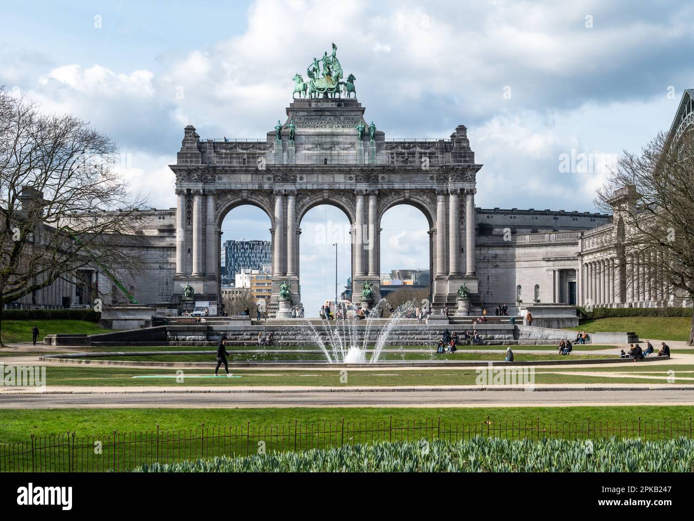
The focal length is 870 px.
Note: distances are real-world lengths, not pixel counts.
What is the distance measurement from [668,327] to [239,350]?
4032 cm

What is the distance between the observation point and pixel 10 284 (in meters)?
55.4

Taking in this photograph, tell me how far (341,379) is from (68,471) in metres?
19.0

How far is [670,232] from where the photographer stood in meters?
61.3

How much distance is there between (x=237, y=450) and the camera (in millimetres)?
19742

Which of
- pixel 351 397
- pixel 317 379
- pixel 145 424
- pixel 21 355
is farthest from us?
pixel 21 355

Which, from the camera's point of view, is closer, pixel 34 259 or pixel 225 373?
pixel 225 373

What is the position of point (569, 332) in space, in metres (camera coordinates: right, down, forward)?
(18.17, 5.85, 70.75)

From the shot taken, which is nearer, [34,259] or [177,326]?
[34,259]

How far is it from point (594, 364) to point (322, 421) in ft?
87.8

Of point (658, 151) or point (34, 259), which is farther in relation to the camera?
point (658, 151)

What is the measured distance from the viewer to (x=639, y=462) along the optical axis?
1564cm

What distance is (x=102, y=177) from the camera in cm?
5935

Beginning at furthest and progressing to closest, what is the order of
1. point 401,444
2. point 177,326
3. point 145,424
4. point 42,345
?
point 177,326
point 42,345
point 145,424
point 401,444

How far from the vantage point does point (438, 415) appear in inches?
915

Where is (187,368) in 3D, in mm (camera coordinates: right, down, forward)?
(-7800, 5294, 42351)

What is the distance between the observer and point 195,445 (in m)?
20.1

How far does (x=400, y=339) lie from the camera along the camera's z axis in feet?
233

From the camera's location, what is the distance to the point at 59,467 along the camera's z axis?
1820 centimetres

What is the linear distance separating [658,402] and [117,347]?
42423 mm

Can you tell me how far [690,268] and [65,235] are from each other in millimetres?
43630
